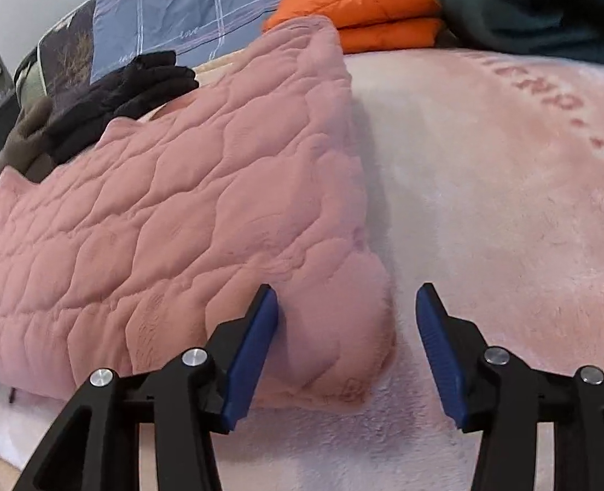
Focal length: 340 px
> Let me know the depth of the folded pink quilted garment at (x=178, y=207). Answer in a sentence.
The distance between the camera and the folded pink quilted garment at (x=178, y=207) comes out to 15.6cm.
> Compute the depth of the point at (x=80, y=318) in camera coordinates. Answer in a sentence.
Along the camera's viewing axis, the point at (x=80, y=318) is 14.0cm out.
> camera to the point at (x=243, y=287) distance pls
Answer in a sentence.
Along the camera's viewing axis, the point at (x=243, y=287) is 12.3cm out.
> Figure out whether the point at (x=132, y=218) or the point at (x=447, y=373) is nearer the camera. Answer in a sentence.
Between the point at (x=447, y=373) and the point at (x=132, y=218), the one more in the foreground is the point at (x=447, y=373).
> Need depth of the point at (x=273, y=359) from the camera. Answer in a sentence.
From the viewpoint of this photo, the point at (x=273, y=359) is 10.9cm away.
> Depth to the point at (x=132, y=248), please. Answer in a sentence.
From the viewpoint of this photo, the point at (x=132, y=248) is 15.2cm away.
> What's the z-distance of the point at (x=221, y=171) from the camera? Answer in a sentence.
The distance between the lens and the point at (x=221, y=171) is 16.2cm.
